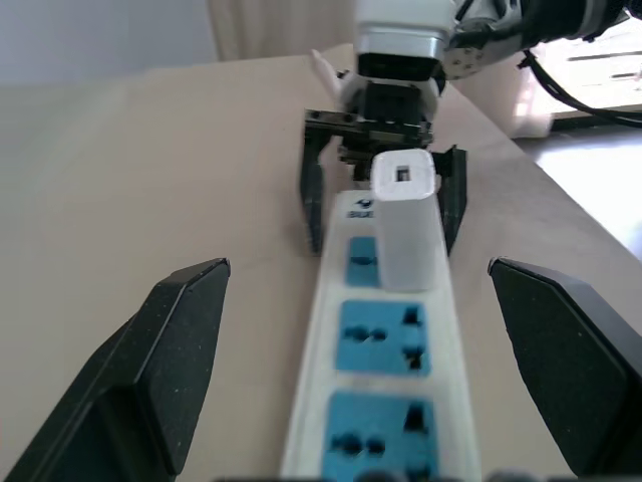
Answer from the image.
<question>Does point (292, 275) appear deeper in the image than the charger at (407, 226)?</question>
<answer>Yes</answer>
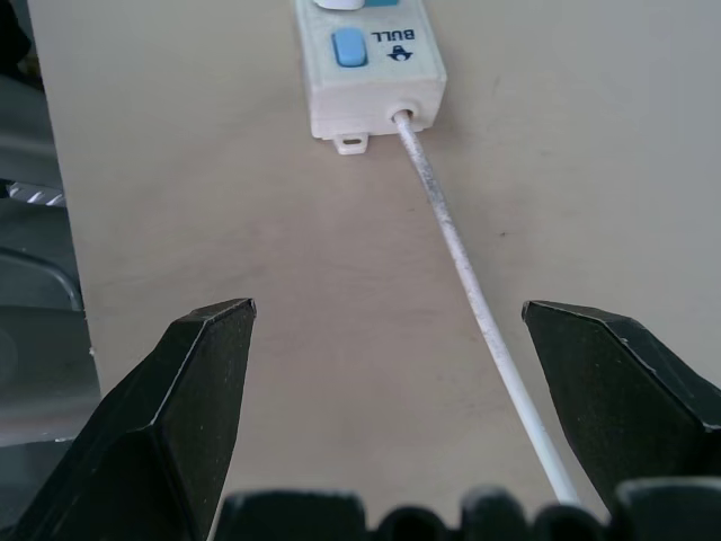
<question>Does point (500, 245) appear deeper in the image than point (225, 471)?</question>
<answer>Yes</answer>
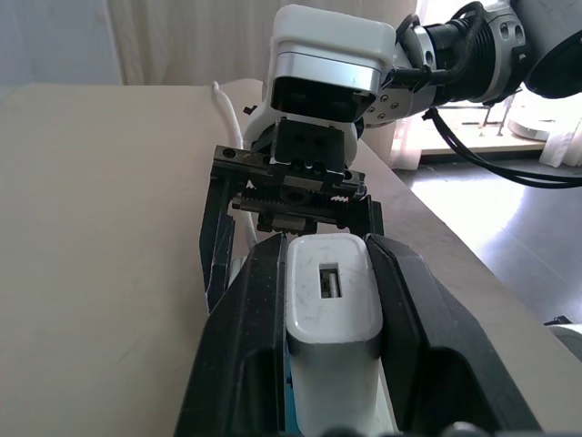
<question>Does point (136, 293) appear deeper in the image than the white charger at (331, 319)?</question>
<answer>Yes</answer>
